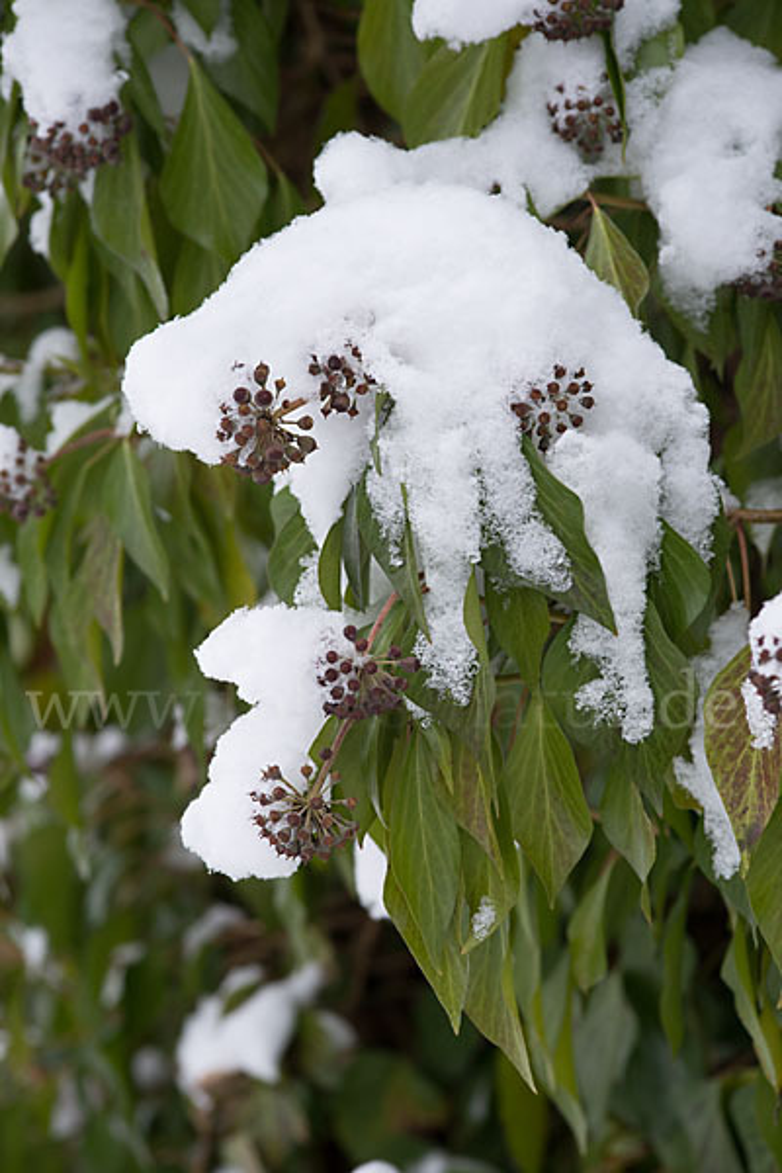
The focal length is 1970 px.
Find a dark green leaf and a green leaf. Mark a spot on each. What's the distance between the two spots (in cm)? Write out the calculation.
Dark green leaf: pixel (546, 796), depth ≈ 68.1 cm
Green leaf: pixel (425, 845), depth ≈ 65.3 cm
Offset across the image ≈ 4.4 cm
Depth offset = 68.1 - 65.3 = 2.8 cm
Distance = sqrt(offset across the image^2 + depth offset^2) = sqrt(4.4^2 + 2.8^2) = 5.2 cm
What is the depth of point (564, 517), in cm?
62.7
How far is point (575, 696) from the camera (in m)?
0.676
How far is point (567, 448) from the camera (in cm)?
66.2
